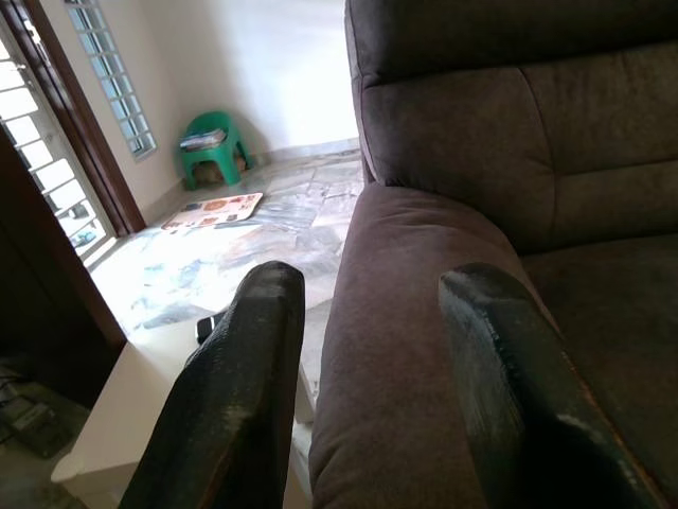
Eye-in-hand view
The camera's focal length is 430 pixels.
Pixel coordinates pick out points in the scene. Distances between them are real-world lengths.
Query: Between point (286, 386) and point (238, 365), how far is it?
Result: Straight line: 1.1 cm.
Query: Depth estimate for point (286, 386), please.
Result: Somewhere near 7.0 cm.
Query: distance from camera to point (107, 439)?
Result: That's 67.8 cm.
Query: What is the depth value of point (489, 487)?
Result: I'd estimate 7.6 cm.
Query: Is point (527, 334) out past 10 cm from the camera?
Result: No
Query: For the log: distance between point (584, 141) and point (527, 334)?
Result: Around 73.6 cm, point to point.
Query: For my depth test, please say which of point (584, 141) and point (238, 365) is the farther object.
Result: Farther: point (584, 141)
